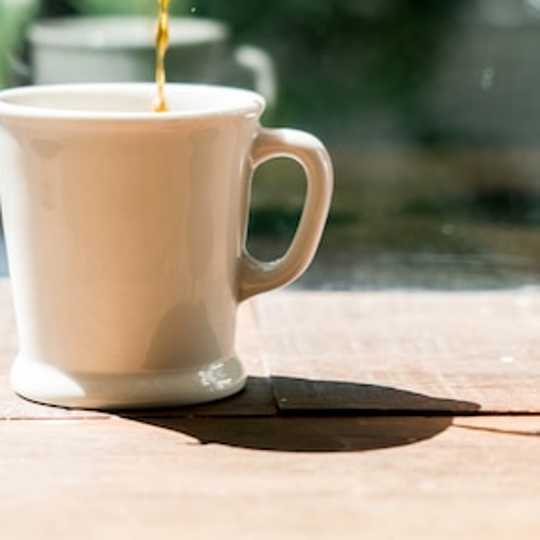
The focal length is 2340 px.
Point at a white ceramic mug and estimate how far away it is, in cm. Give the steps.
Pixel: (137, 237)
Endpoints: (104, 405), (167, 87)
Apparent size = sqrt((167 - 104)**2 + (405 - 87)**2) = 324 px
Actual size ~ 9.7 cm
Distance = focal length * actual size / apparent size = 2340 * 9.7 / 324 = 70.1 cm
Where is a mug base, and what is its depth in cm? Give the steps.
Pixel: (128, 385)
Endpoints: (12, 385), (244, 383)
Apparent size = sqrt((244 - 12)**2 + (385 - 383)**2) = 232 px
Actual size ~ 7.0 cm
Distance = focal length * actual size / apparent size = 2340 * 7.0 / 232 = 70.6 cm
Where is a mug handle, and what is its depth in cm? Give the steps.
Pixel: (308, 216)
Endpoints: (274, 289), (306, 132)
Apparent size = sqrt((306 - 274)**2 + (289 - 132)**2) = 160 px
Actual size ~ 5.0 cm
Distance = focal length * actual size / apparent size = 2340 * 5.0 / 160 = 73.1 cm
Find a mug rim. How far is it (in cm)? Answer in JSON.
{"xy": [128, 100], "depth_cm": 76.7}
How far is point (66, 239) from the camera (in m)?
0.699
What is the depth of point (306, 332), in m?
0.784
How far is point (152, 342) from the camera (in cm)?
70.2
